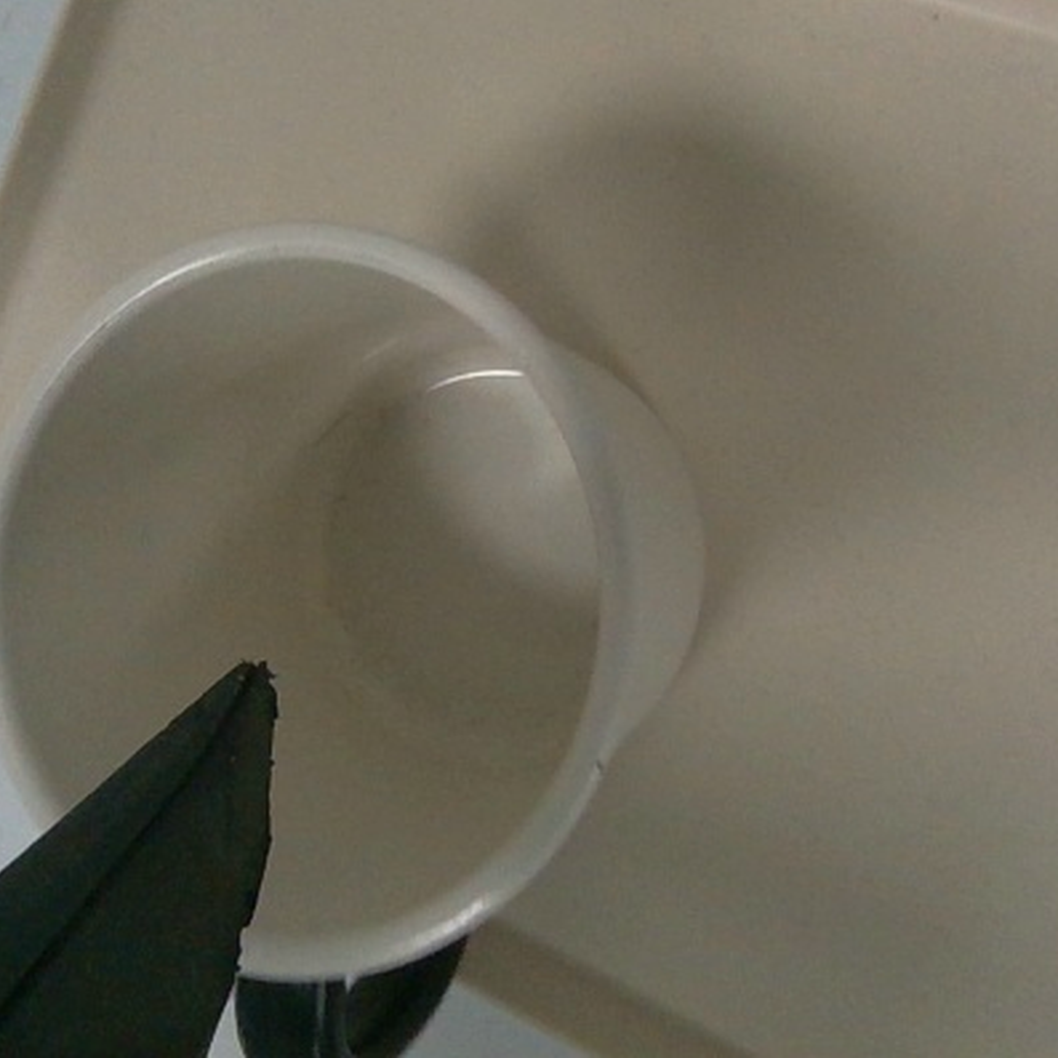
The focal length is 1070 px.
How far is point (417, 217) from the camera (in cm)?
22.4
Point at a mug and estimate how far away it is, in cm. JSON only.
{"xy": [305, 457], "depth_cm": 21.2}
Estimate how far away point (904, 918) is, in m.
0.190
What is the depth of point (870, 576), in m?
0.196
